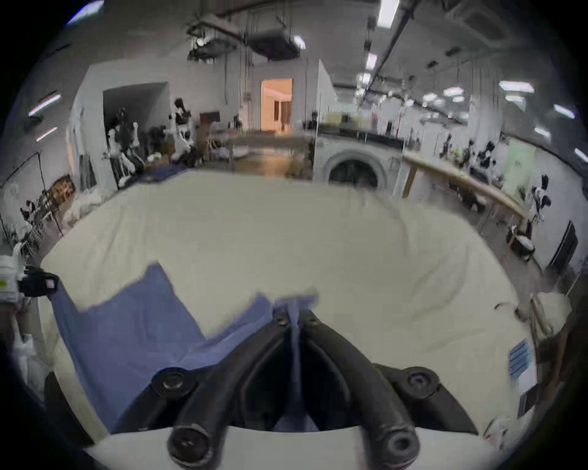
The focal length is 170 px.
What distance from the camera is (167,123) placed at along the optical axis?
10.778ft

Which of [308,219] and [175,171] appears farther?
[175,171]

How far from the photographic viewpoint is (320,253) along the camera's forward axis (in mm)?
399

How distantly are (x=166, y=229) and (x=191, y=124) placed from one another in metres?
3.959

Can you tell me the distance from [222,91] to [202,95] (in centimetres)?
87.7

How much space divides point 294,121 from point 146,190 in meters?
5.804

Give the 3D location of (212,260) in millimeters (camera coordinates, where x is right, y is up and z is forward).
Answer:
(-184, -57, 364)

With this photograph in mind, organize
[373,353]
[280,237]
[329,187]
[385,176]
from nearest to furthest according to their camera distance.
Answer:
[373,353] < [280,237] < [329,187] < [385,176]

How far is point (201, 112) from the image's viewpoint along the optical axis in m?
3.976

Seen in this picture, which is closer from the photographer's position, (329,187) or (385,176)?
(329,187)

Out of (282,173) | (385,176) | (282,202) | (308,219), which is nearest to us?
(308,219)

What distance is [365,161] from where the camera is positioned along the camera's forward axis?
1033 millimetres

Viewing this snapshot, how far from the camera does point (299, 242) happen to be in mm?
428

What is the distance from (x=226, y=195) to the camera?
25.33 inches

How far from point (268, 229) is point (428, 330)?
45.1 cm

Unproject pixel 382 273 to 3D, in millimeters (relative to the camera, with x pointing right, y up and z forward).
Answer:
(200, -85, 353)

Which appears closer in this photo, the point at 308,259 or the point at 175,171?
the point at 308,259

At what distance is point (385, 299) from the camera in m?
0.299

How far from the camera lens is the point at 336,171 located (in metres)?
1.141

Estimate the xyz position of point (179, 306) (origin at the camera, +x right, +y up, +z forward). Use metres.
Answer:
(-0.206, -0.128, 0.252)

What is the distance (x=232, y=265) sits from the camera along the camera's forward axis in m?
0.358

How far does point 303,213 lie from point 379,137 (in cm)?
83.7

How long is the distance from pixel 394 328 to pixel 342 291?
12.3 centimetres
